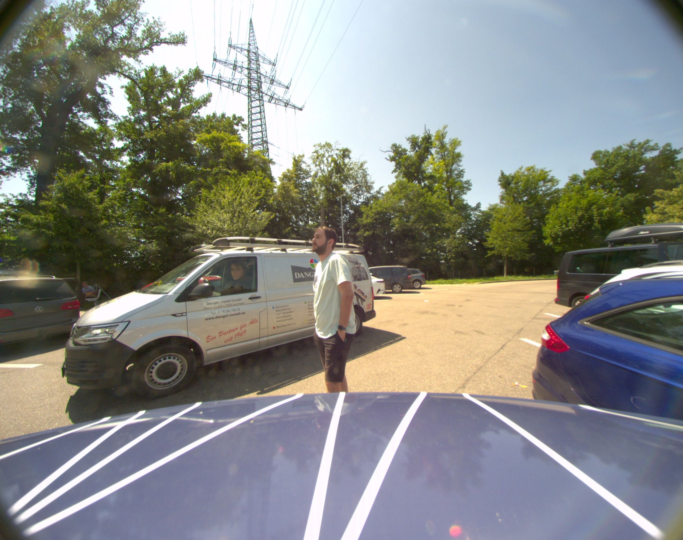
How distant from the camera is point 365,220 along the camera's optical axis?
89.4 feet

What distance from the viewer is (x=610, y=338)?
58.7 inches

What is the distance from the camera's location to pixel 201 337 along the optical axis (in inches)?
126

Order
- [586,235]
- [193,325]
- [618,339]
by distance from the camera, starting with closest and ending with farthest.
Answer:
[618,339]
[193,325]
[586,235]

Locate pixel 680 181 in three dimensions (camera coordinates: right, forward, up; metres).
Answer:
(19.60, 13.91, 5.28)

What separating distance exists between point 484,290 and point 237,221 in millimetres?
18096

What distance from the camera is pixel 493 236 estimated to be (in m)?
27.0

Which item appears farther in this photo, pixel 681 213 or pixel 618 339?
pixel 681 213

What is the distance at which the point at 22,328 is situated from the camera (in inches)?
195

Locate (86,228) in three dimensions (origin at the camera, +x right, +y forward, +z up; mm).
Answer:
(-12670, 11846, 2172)

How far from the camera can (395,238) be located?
26954mm

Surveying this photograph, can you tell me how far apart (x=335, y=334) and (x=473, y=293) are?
14.8 meters

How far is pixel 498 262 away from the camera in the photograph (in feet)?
114

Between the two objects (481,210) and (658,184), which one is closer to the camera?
(481,210)

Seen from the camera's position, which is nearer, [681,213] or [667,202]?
[681,213]

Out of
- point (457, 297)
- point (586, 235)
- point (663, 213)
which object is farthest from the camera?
point (586, 235)

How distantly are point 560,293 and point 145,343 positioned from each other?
965cm

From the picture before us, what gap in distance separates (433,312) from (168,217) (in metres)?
22.1

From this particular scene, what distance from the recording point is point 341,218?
110 ft

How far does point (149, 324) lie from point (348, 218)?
2838cm

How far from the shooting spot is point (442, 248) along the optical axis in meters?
28.6

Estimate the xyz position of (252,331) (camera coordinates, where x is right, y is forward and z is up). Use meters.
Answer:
(-1.40, 3.71, -0.91)

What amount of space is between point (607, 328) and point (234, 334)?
12.6 ft
